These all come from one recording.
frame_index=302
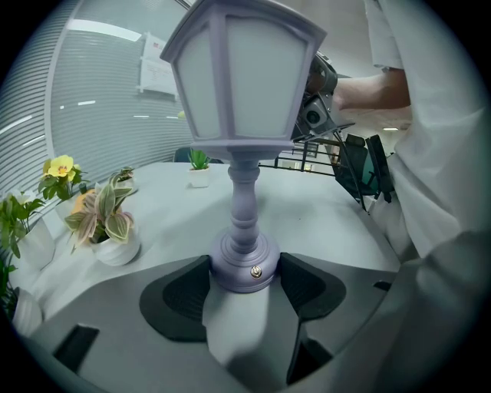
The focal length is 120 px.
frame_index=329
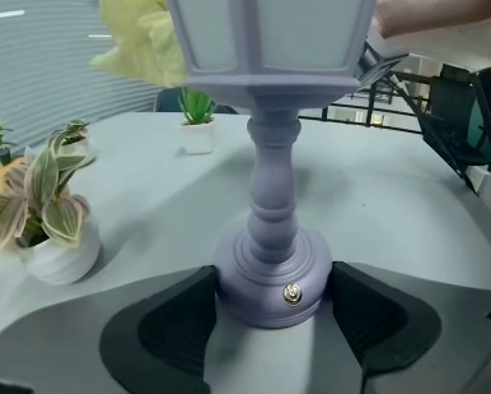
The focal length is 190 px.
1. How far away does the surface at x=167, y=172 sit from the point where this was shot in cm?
24.7 cm
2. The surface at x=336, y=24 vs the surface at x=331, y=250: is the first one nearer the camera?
yes
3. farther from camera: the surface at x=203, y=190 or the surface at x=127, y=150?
the surface at x=127, y=150
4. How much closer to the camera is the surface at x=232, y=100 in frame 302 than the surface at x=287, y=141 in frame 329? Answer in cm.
3.0 cm
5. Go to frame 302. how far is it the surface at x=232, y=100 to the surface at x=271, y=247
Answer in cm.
12.4 cm
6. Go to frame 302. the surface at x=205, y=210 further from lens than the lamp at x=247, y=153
yes
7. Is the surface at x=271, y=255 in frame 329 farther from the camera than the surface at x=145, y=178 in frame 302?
no
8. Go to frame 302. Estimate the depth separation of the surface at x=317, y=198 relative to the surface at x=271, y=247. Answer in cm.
12.9 cm
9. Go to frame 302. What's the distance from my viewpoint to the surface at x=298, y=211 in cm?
19.9 cm
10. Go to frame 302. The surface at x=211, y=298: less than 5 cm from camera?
no
